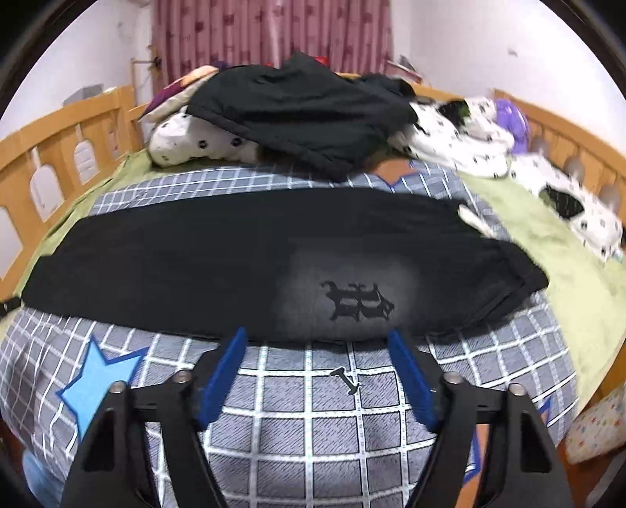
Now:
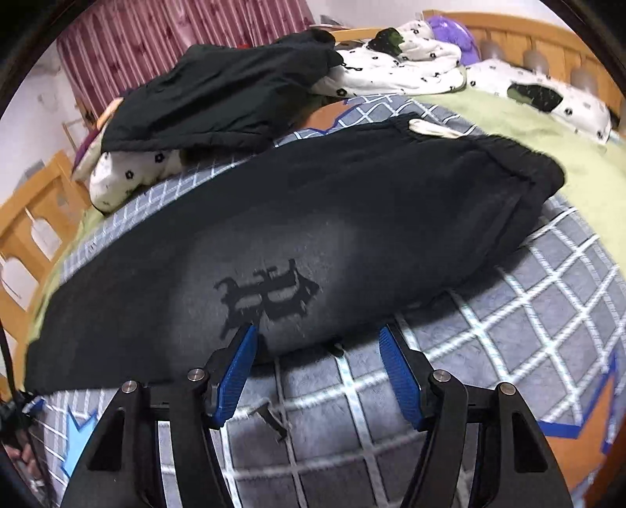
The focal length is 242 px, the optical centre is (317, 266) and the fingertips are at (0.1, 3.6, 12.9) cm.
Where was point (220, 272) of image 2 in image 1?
[324, 275]
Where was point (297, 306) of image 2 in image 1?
[381, 314]
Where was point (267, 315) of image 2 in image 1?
[362, 313]
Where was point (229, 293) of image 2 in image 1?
[332, 292]
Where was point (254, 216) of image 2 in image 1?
[346, 244]
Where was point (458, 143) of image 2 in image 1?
[488, 242]
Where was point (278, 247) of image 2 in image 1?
[363, 272]
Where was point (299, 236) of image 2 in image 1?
[378, 269]
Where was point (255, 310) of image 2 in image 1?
[355, 308]
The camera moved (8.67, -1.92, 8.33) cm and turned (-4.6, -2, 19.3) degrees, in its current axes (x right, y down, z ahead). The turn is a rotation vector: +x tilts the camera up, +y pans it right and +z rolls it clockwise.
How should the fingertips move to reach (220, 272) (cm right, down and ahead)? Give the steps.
In image 1: (324, 275)
Lens distortion: small
With the camera's turn undone = (324, 275) rotated by (4.6, 2, -19.3) degrees = (332, 252)
Parallax in x = 332 − 220 = 112 px
Pixels from centre = 332 − 317 = 15 px
Depth = (focal length × move right − pixels from centre × move ahead) ÷ parallax = (242 × 8.67 − 15 × 8.33) ÷ 112 = (2098.14 − 124.95) ÷ 112 = 1973.19 ÷ 112 = 17.6 cm
Right of the camera ≈ -7.6 cm
Down from the camera ≈ 0.4 cm
Offset = (right, down, depth) − fingertips = (-7.6, 0.4, 17.6) − (0.1, 3.6, 12.9) = (-7.7, -3.2, 4.7) cm
Between the fingers? no
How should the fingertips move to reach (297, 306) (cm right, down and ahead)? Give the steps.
In image 1: (381, 314)
Lens distortion: small
With the camera's turn undone = (381, 314) rotated by (4.6, 2, -19.3) degrees = (398, 270)
Parallax in x = 398 − 297 = 101 px
Pixels from centre = 398 − 317 = 81 px
Depth = (focal length × move right − pixels from centre × move ahead) ÷ parallax = (242 × 8.67 − 81 × 8.33) ÷ 101 = (2098.14 − 674.73) ÷ 101 = 1423.41 ÷ 101 = 14.1 cm
Right of the camera = (x − centre x) × depth ÷ focal length = (297 − 317) × 14.1 ÷ 242 = -1.2 cm
Down from the camera = (y − centre y) × depth ÷ focal length = (306 − 266) × 14.1 ÷ 242 = 2.3 cm
Offset = (right, down, depth) − fingertips = (-1.2, 2.3, 14.1) − (0.1, 3.6, 12.9) = (-1.3, -1.3, 1.2) cm
Between the fingers? maybe
